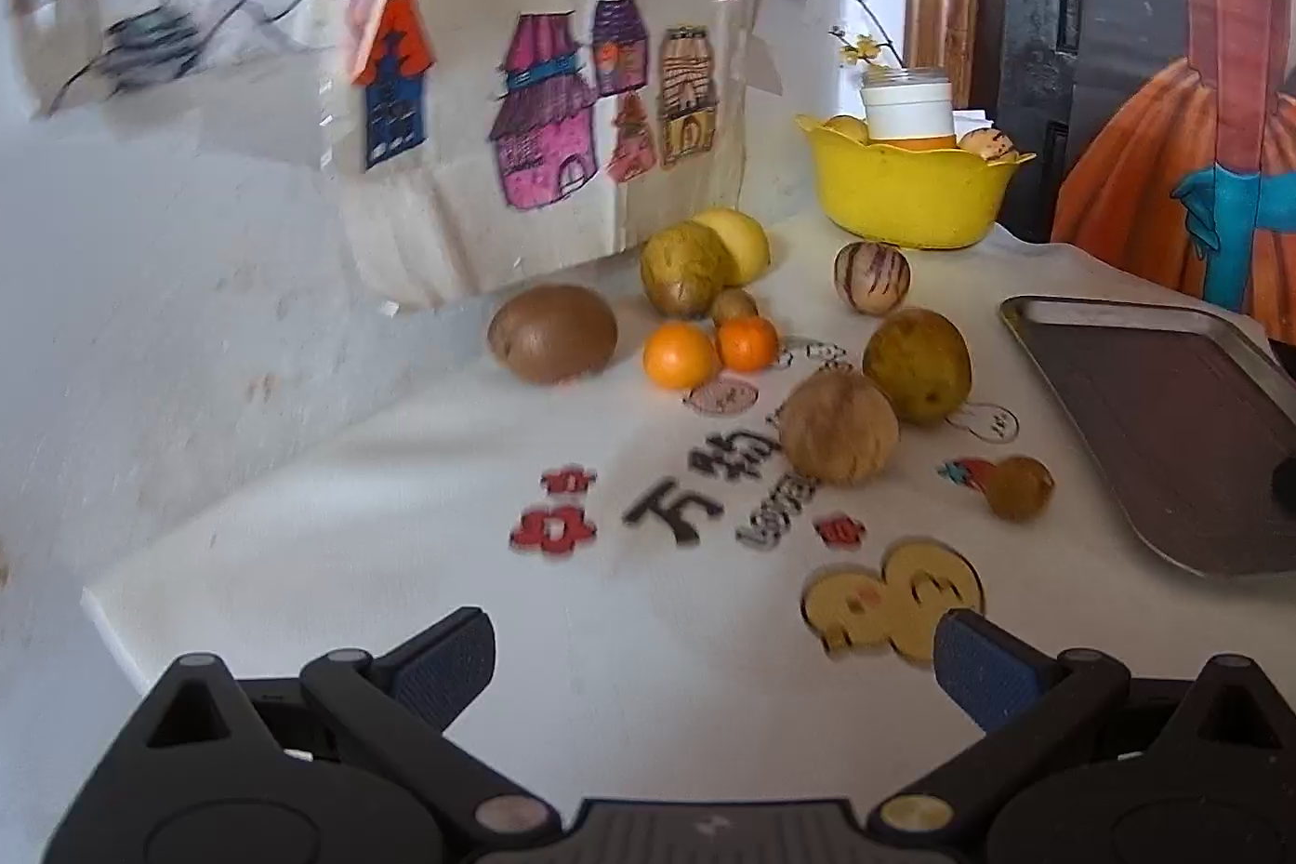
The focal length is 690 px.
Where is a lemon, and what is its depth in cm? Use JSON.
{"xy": [740, 244], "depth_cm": 44.6}
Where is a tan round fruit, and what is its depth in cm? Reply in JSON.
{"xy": [838, 428], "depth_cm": 25.8}
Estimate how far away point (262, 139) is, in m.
0.212
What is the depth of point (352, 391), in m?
0.294
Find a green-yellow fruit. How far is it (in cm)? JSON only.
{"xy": [916, 365], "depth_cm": 29.5}
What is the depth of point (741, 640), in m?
0.204
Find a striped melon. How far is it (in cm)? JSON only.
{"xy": [870, 276], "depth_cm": 41.4}
